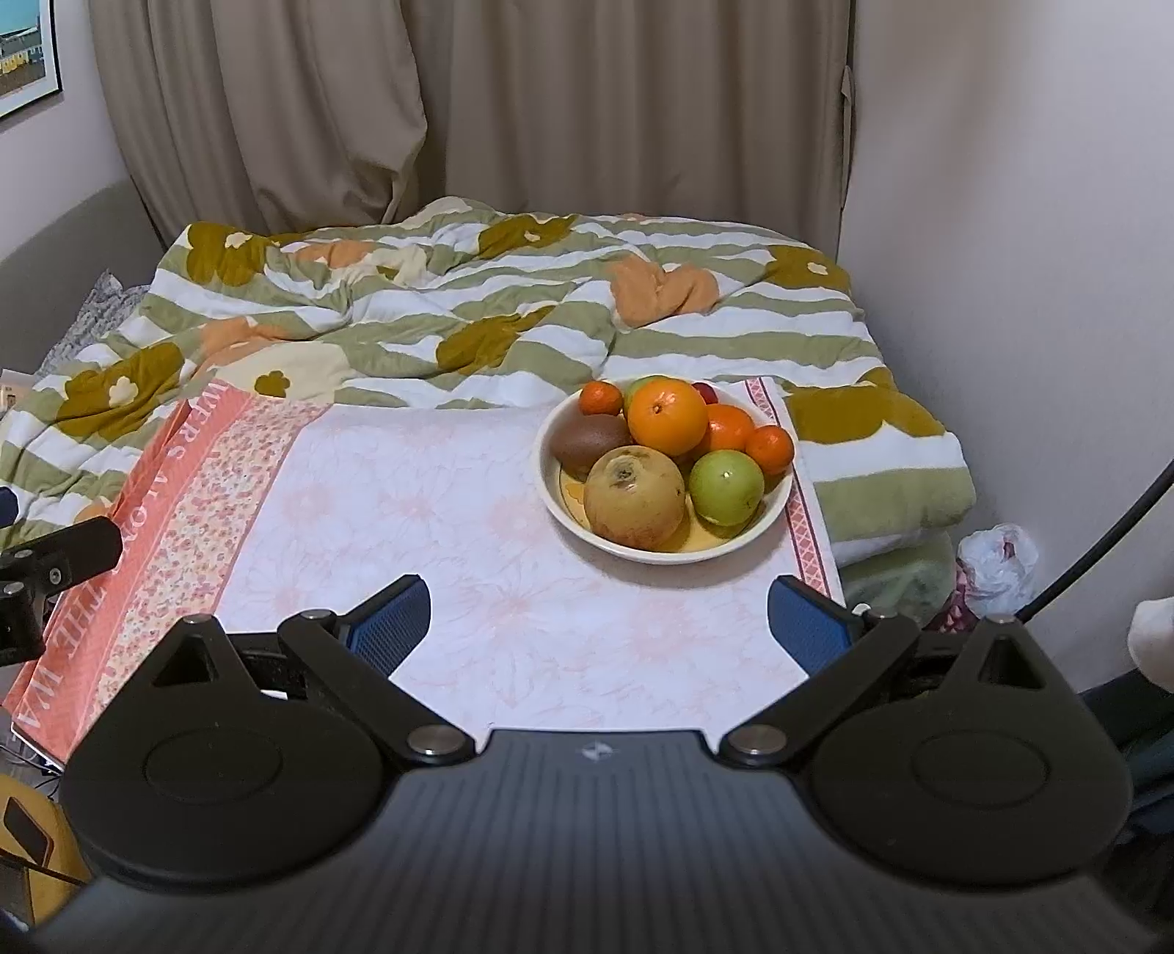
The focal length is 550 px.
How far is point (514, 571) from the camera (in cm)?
38.5
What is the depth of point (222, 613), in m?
0.349
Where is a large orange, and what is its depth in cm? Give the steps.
Location: (666, 412)
Opposite edges: (631, 400), (707, 431)
Span in the image = √((707 − 631)² + (431 − 400)²) = 82 px
Physical span ≈ 6.0 cm
Distance from the camera = focal length × physical span / span in the image = 550 × 6.0 / 82 = 40.2 cm
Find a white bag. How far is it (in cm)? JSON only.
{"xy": [1000, 558], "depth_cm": 65.3}
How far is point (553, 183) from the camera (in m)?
1.415
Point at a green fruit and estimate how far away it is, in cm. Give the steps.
Location: (727, 485)
Opposite edges: (726, 450), (726, 526)
Span in the image = 526 − 450 = 76 px
Physical span ≈ 5.5 cm
Distance from the camera = focal length × physical span / span in the image = 550 × 5.5 / 76 = 39.8 cm
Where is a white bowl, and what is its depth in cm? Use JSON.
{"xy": [544, 468], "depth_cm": 41.7}
